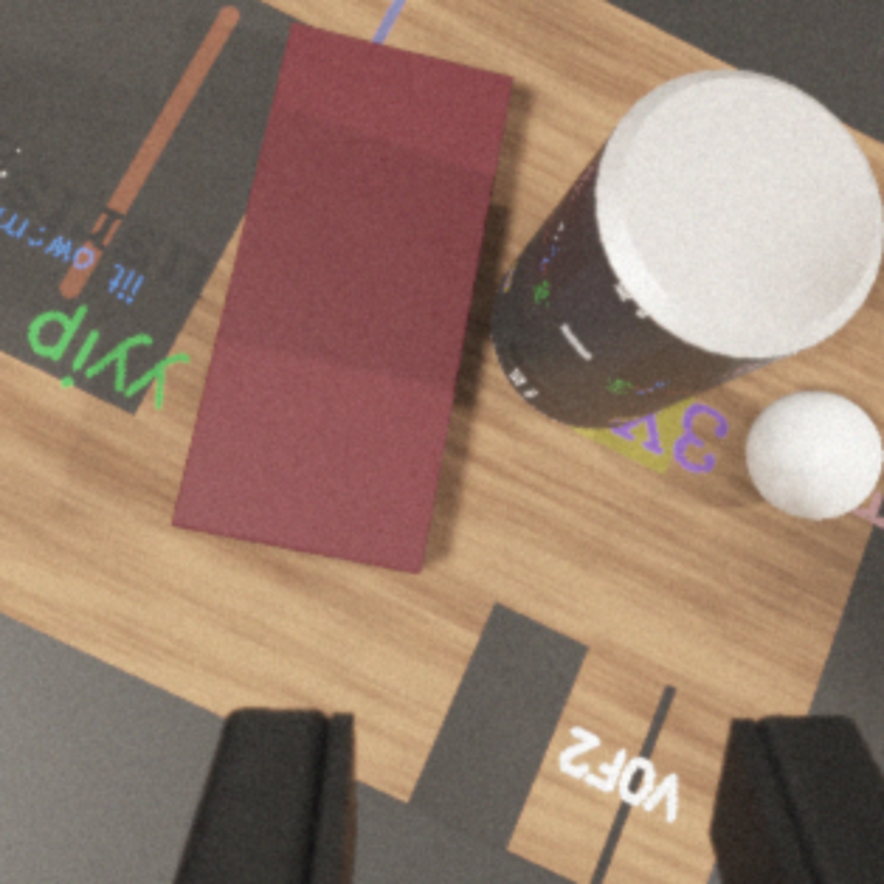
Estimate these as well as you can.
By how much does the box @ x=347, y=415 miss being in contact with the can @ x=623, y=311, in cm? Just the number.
0.9

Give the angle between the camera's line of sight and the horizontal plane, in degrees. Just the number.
79

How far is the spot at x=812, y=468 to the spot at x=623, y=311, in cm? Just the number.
11.2

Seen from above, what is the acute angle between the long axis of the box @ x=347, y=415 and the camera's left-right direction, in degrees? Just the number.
79

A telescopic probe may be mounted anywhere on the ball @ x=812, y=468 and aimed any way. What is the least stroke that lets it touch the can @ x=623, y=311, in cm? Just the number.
2.5

